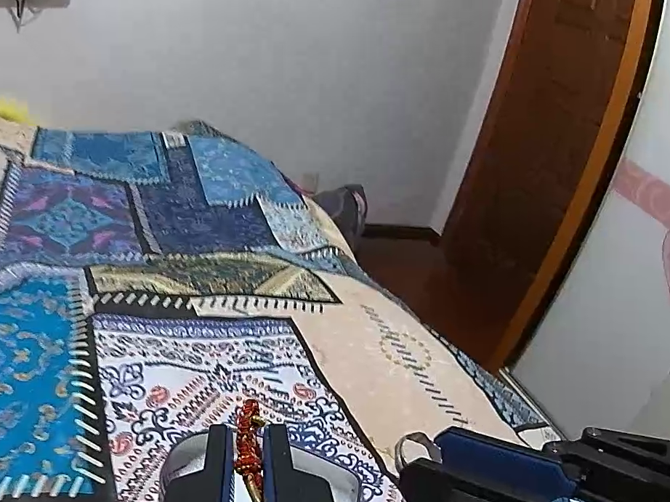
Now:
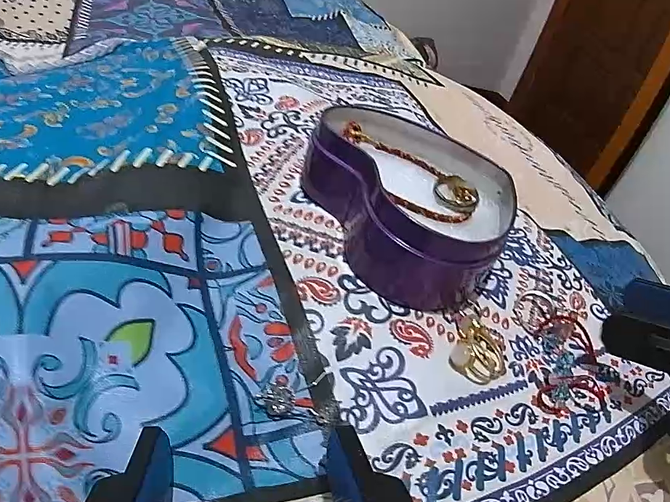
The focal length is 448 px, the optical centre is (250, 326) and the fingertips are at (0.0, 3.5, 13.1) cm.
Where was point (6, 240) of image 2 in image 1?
out of view
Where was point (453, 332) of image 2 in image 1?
out of view
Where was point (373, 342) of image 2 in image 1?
out of view
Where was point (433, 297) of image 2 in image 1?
out of view
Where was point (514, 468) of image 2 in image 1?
out of view
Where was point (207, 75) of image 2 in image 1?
[85, 367]
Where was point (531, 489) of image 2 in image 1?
out of view
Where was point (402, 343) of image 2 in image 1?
out of view
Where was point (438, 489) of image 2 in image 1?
out of view
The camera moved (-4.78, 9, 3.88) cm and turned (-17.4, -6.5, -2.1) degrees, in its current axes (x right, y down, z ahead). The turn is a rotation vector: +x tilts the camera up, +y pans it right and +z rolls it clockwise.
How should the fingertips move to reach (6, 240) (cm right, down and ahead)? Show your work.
In image 1: out of view, so can't triangulate
Depth ≈ 14.1 cm
Right of the camera ≈ -8.7 cm
Down from the camera ≈ -3.1 cm
From the fingertips = (right, down, depth) − fingertips = (-8.7, -3.1, 14.1) − (0.0, 3.5, 13.1) = (-8.7, -6.6, 1.0) cm
Is that point where the fingertips would close? no
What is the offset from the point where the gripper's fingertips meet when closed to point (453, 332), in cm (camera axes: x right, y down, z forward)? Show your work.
In image 1: out of view, so can't triangulate
Depth ≈ 16.0 cm
Right of the camera ≈ 7.8 cm
Down from the camera ≈ 0.2 cm
From the fingertips = (right, down, depth) − fingertips = (7.8, 0.2, 16.0) − (0.0, 3.5, 13.1) = (7.8, -3.3, 2.9) cm
Is that point where the fingertips would close? no
